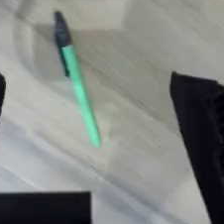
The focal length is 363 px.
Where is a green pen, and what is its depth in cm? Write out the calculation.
Position in the image: (76, 82)
Endpoints: (55, 12), (95, 147)
Size in the image = √((95 - 55)² + (147 - 12)²) = 141 px
Physical size ≈ 14.6 cm
Distance = focal length · physical size / size in the image = 363 · 14.6 / 141 = 37.6 cm
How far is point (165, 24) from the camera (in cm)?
33.7
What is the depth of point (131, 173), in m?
0.39
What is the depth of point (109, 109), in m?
0.37
